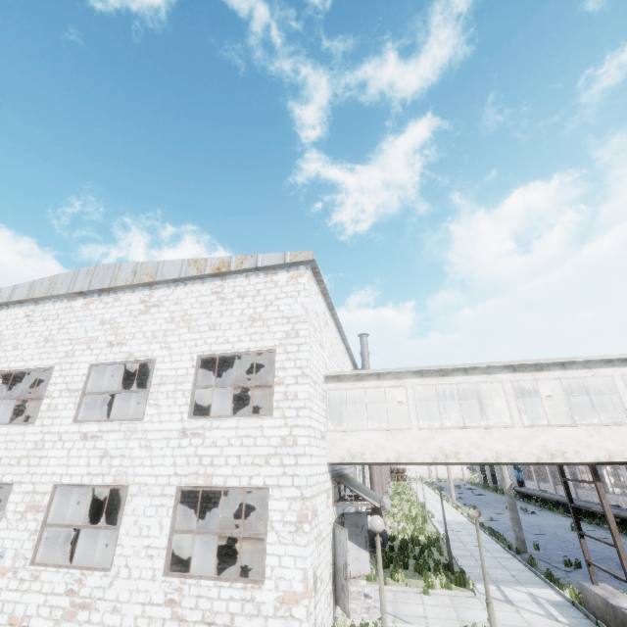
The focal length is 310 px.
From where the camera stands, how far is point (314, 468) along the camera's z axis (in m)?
9.27

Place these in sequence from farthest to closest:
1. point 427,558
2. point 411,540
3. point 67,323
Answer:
1. point 411,540
2. point 427,558
3. point 67,323

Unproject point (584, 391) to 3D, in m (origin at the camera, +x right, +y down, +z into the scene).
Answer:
(11.26, 3.24, 13.03)

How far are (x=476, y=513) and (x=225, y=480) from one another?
23.0 feet

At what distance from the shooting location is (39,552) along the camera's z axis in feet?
31.4

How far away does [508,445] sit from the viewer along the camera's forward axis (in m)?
9.94

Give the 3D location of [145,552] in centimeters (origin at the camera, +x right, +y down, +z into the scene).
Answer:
(-464, 658, 865)

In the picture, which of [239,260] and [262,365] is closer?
[239,260]

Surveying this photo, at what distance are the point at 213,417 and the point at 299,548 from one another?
14.1ft

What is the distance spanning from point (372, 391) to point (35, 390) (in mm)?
19976

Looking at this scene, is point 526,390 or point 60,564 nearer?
point 60,564

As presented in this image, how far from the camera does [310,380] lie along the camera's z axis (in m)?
9.77

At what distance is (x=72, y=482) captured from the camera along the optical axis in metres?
9.99

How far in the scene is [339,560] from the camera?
1018 centimetres

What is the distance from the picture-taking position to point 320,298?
13039 millimetres

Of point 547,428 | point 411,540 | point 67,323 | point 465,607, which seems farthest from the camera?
point 411,540

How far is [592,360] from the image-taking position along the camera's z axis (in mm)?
10375

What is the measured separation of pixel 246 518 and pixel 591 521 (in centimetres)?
2605

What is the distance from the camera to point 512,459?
9.76m

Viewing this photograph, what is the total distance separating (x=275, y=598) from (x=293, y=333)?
6.81 metres

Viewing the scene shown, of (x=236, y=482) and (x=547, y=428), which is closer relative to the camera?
(x=236, y=482)

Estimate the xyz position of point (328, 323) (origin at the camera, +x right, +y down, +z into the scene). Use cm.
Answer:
(70, 47, 1435)

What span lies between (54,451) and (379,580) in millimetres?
10994
